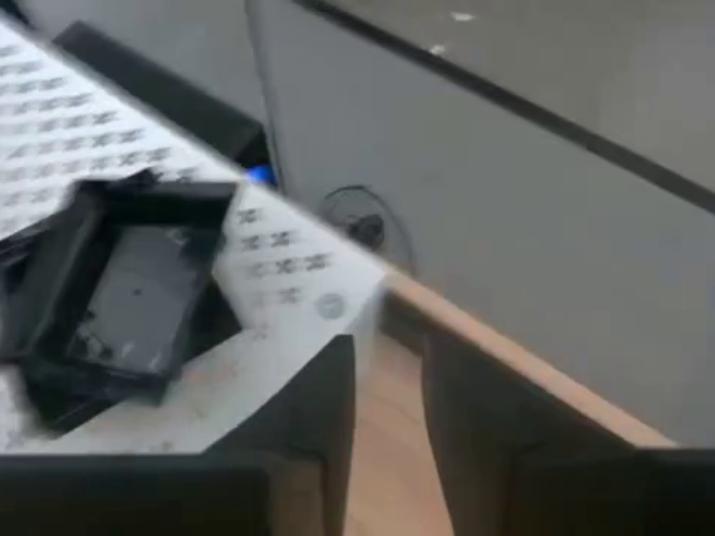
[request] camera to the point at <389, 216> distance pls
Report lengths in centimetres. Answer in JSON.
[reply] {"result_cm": 131.9}
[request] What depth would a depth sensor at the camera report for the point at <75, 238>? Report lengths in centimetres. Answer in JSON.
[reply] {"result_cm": 14.4}
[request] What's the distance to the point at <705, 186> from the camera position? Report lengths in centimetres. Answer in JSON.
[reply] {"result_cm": 138.7}
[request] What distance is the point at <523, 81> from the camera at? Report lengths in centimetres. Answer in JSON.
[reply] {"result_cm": 152.6}
